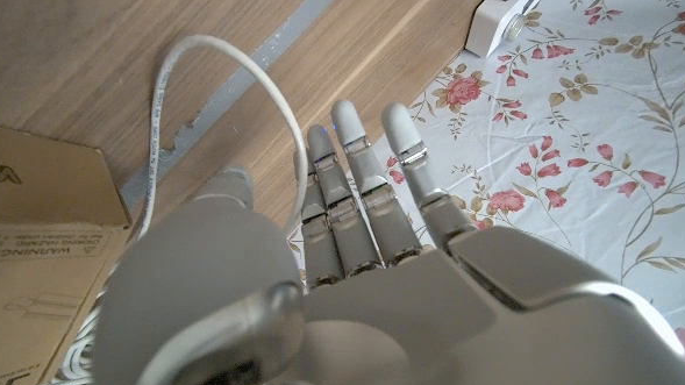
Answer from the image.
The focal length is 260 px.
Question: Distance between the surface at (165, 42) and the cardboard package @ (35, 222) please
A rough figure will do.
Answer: roughly 12 cm

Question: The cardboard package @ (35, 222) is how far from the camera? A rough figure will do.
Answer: Depth: 11 cm.

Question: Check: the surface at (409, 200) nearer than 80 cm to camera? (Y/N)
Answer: Y

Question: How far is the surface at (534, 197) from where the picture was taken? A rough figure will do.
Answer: I'd say 38 cm.

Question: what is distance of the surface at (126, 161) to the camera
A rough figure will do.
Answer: Close to 19 cm.

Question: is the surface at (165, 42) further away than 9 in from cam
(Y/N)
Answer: N

